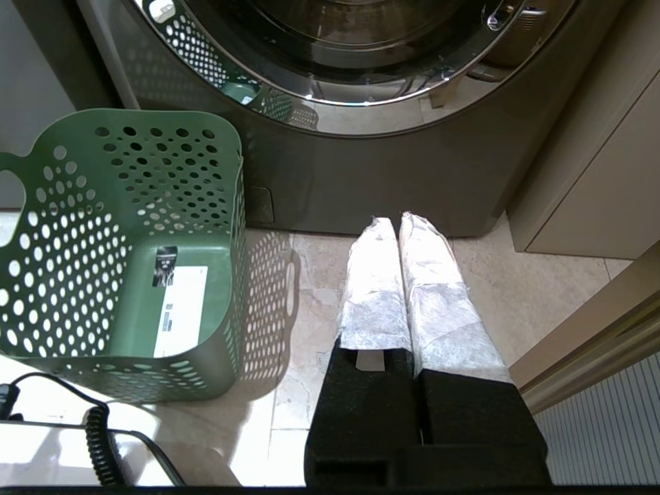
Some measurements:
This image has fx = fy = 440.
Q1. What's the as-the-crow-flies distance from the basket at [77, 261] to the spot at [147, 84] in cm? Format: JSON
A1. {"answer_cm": 28.6}

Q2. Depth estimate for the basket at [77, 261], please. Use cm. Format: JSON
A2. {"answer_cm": 70.3}

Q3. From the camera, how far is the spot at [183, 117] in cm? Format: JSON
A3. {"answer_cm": 67.1}

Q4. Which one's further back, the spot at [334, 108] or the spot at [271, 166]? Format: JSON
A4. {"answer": "spot at [271, 166]"}

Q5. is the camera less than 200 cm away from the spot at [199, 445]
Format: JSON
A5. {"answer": true}

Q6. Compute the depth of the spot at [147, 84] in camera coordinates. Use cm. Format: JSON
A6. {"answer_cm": 65.2}

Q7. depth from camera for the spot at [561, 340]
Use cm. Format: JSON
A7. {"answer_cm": 53.8}

